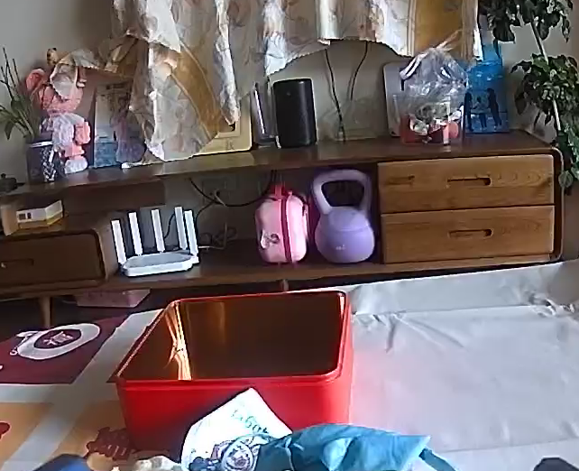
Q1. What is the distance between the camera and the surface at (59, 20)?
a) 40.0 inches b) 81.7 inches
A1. b) 81.7 inches

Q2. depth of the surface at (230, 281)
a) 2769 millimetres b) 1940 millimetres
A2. b) 1940 millimetres

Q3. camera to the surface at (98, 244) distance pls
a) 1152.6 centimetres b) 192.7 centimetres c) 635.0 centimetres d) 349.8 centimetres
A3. b) 192.7 centimetres

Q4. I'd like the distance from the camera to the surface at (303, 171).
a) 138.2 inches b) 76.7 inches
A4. b) 76.7 inches

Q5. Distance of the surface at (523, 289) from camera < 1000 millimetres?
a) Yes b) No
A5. a) Yes

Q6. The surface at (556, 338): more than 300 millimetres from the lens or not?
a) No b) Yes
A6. b) Yes

